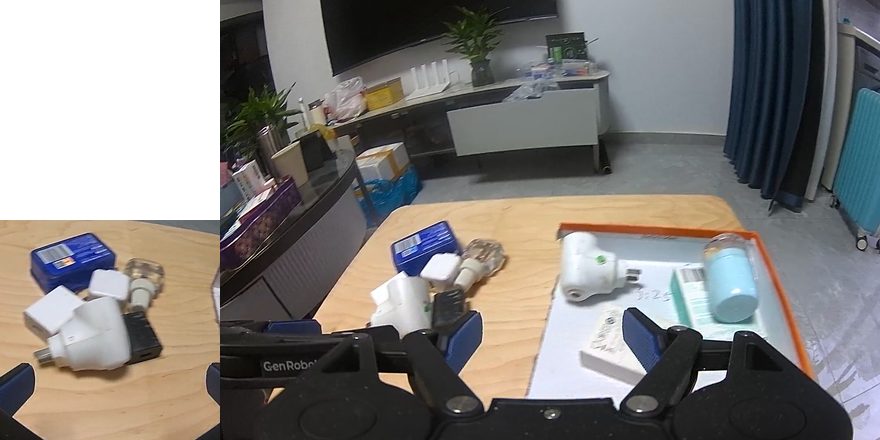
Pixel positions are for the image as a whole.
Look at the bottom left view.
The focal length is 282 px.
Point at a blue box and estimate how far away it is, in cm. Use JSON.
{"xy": [73, 261], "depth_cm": 29.8}
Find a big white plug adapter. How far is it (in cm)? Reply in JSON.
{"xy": [96, 338], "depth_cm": 21.6}
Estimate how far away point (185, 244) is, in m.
0.43
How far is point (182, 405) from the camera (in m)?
0.24
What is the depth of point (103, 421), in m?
0.22
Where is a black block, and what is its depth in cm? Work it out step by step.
Location: (141, 336)
Endpoints: (141, 311), (145, 361)
Apparent size = sqrt((145 - 141)^2 + (361 - 311)^2) = 50 px
True size: about 4.9 cm
Distance = focal length * true size / apparent size = 282 * 4.9 / 50 = 27.6 cm
